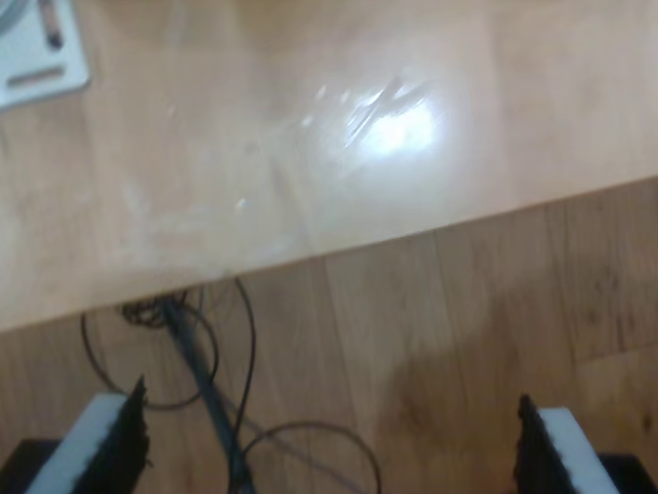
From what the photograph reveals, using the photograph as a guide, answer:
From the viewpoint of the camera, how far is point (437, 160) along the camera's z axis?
368mm

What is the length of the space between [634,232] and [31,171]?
3.487 ft

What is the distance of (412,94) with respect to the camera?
14.34 inches

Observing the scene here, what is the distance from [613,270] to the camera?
1162 millimetres

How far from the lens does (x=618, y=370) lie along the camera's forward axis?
3.839ft

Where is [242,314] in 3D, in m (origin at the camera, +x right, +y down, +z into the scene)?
(-0.149, 0.116, 1.137)

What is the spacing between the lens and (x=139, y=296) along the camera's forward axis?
361mm

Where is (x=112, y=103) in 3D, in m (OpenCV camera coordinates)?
(-0.116, -0.077, 0.356)

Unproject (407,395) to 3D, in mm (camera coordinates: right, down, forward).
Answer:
(138, 259, 1152)

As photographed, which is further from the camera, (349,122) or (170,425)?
(170,425)

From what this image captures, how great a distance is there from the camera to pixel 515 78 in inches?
14.42

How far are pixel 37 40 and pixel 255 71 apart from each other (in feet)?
0.371

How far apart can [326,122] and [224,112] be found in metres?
0.056

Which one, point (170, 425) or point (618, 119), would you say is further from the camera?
point (170, 425)

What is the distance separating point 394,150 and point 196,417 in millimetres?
889

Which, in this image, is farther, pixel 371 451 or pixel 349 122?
pixel 371 451

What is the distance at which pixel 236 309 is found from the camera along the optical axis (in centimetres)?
113.7

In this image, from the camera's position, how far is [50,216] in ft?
1.171

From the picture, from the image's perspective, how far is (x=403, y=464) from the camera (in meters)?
1.157

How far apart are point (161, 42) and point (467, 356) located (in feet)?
3.007

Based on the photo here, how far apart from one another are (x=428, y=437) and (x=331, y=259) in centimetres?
35.5
